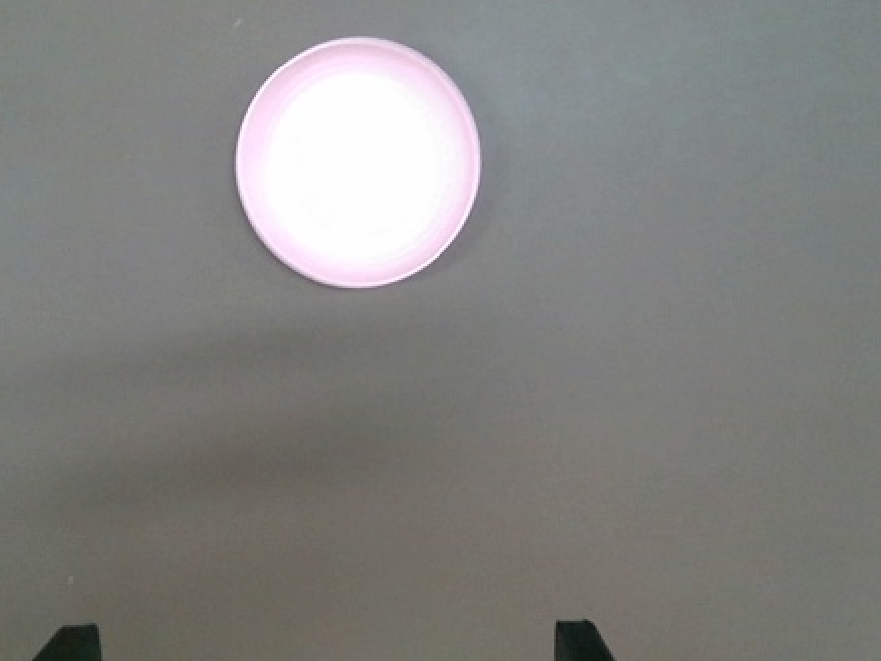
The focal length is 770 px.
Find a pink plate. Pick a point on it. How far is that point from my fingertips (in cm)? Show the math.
Where the fingertips would meet: pixel (329, 636), depth ≈ 16.4 cm
Pink plate: pixel (360, 143), depth ≈ 63.2 cm
Forward = object depth − fingertip depth = 63.2 − 16.4 = 46.8 cm
Right of the fingertips ≈ -0.5 cm
Down from the fingertips ≈ -23.5 cm
Distance = √(forward² + right² + down²) = √(46.8² + (-0.5)² + (-23.5)²) = 52.4 cm
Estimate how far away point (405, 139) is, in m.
0.631
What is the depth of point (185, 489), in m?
0.714
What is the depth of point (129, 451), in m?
0.707
